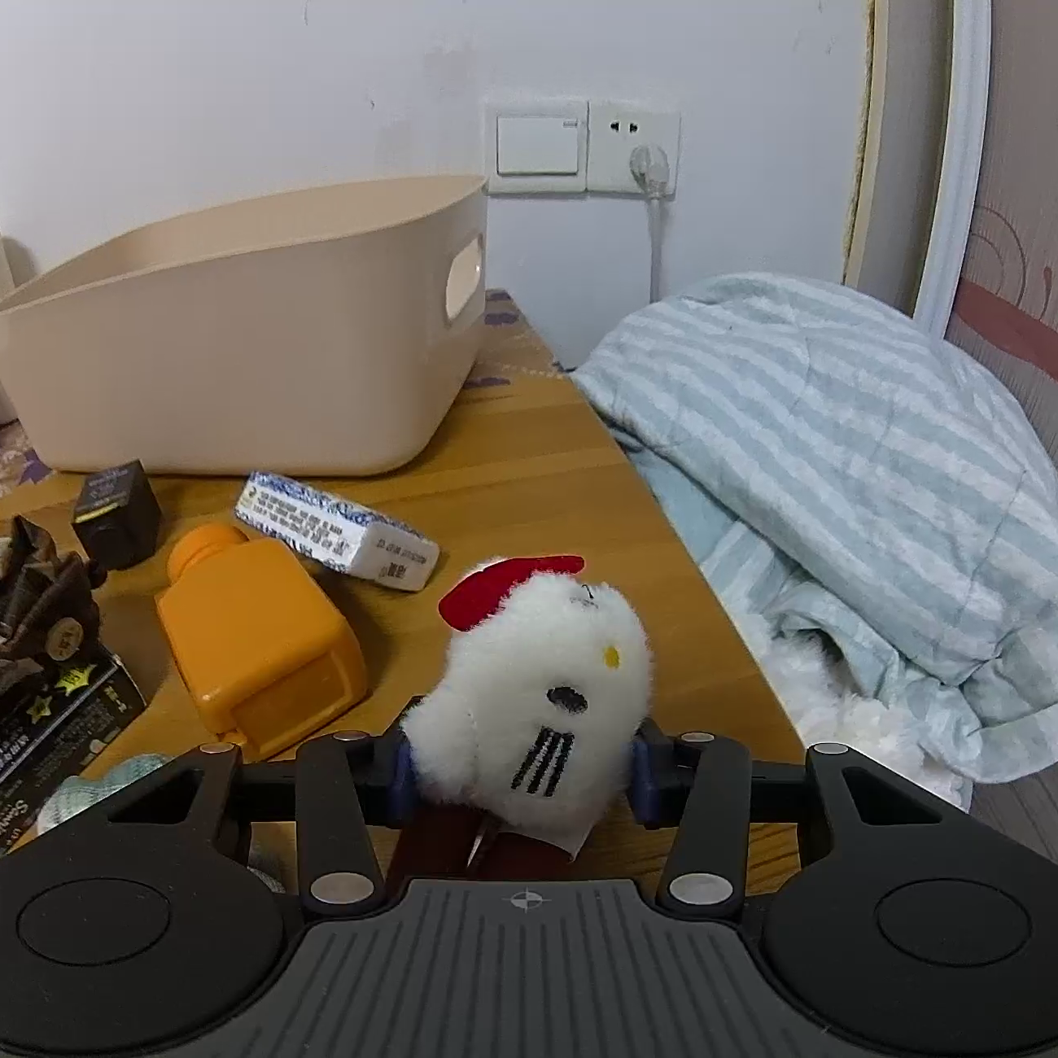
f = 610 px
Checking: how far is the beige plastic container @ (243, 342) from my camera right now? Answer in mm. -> 216 mm
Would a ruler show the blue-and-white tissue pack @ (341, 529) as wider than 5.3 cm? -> no
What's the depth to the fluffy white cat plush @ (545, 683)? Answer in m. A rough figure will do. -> 0.11 m
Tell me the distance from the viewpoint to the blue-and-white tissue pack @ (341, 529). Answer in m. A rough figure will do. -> 0.19 m
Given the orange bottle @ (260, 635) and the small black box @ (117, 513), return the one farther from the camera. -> the small black box
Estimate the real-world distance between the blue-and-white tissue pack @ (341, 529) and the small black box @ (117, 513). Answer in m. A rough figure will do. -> 0.12 m
